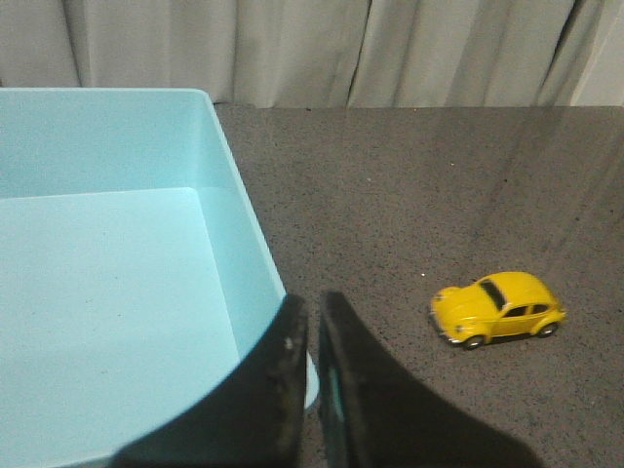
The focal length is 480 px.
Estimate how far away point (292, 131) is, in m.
0.621
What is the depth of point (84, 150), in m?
0.421
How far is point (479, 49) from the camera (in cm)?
72.4
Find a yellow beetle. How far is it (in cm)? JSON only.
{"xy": [508, 302], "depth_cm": 35.9}
